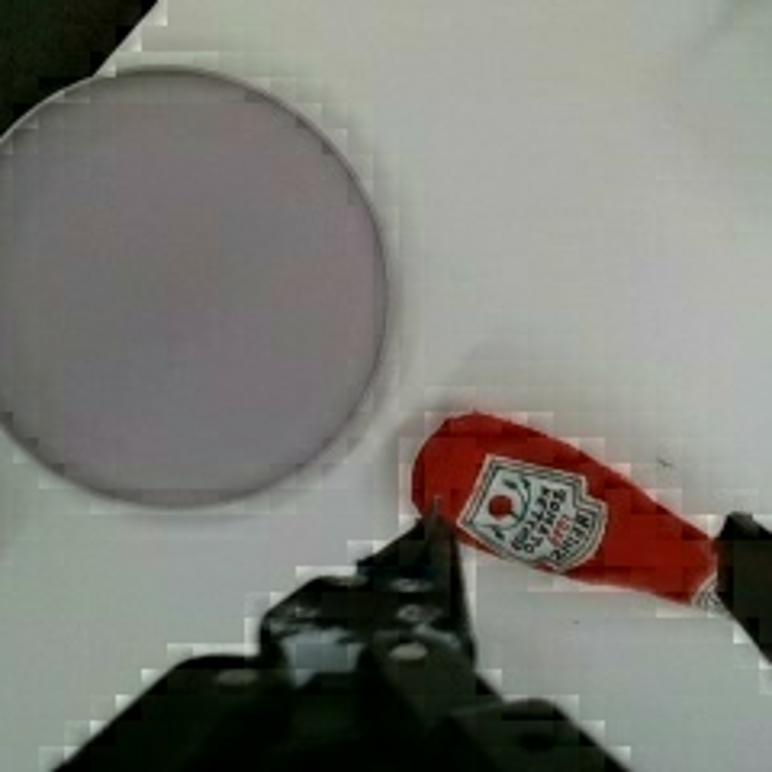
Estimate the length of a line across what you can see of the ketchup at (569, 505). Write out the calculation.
Actual span ≈ 7.0 cm
Endpoints: (545, 571), (589, 453)
Apparent span = sqrt((589 - 545)^2 + (571 - 453)^2) = 126 px
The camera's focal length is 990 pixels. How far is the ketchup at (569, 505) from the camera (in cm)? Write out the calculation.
Depth = focal length * actual span / apparent span = 990 * 7.0 / 126 = 55.0 cm
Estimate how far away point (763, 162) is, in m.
0.595
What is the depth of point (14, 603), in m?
0.562
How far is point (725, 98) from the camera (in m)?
0.595
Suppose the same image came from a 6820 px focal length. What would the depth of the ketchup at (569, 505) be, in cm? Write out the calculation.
Depth = focal length * actual span / apparent span = 6820 * 7.0 / 126 = 378.9 cm
